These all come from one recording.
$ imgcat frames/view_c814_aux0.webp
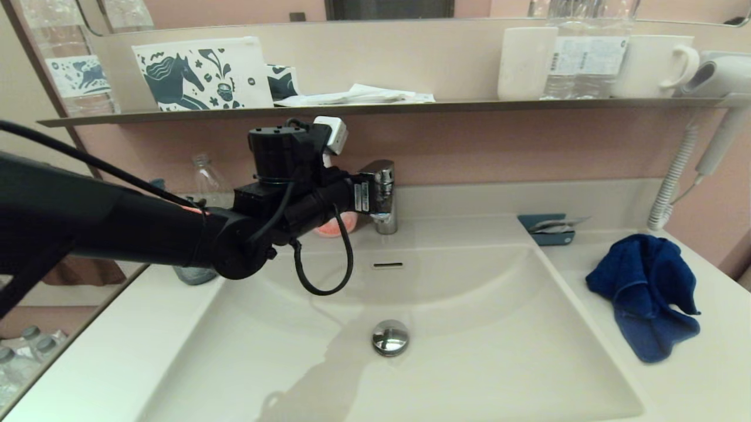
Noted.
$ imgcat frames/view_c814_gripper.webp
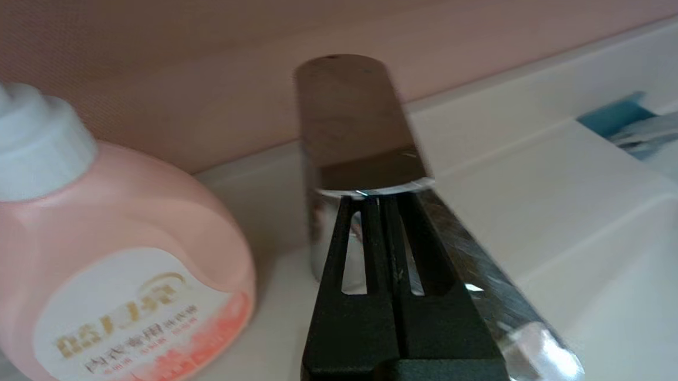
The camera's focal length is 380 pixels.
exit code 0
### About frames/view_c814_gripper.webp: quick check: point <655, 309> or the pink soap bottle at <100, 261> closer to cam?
the pink soap bottle at <100, 261>

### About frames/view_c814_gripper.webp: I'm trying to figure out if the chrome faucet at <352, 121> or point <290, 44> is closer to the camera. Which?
the chrome faucet at <352, 121>

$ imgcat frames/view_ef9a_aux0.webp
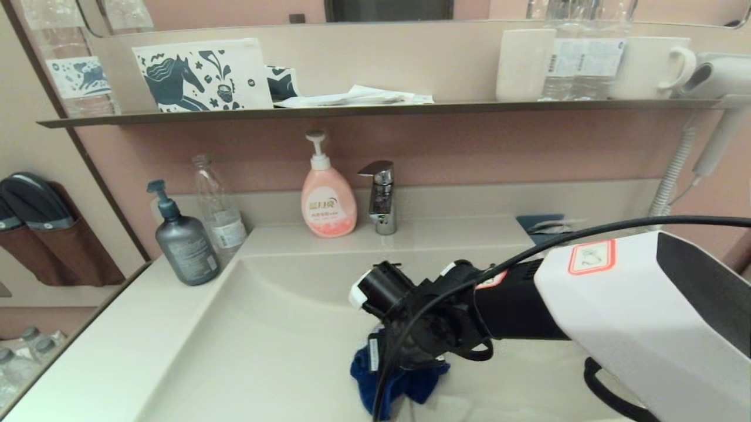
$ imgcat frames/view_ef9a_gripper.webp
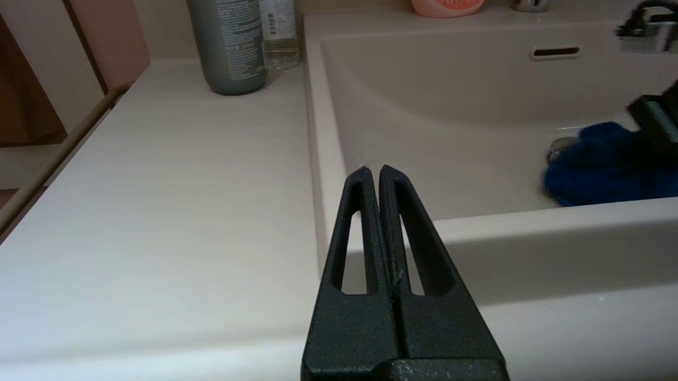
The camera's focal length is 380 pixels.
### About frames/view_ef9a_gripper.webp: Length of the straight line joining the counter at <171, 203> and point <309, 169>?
112 mm

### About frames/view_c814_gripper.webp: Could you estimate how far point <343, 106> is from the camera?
138 mm

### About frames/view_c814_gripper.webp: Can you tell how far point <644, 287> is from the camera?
323 mm

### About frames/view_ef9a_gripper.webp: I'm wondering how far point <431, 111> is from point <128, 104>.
355 mm

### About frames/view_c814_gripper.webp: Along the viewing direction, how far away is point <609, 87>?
381 mm

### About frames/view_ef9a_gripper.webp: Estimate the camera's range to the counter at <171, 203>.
294 mm

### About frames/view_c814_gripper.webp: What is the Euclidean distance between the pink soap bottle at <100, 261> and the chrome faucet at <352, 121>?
111 mm

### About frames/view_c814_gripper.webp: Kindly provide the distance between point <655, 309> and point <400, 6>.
325 mm

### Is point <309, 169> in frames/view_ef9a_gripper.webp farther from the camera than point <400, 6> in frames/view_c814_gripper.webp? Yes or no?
yes

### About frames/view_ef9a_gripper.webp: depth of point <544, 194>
387 mm

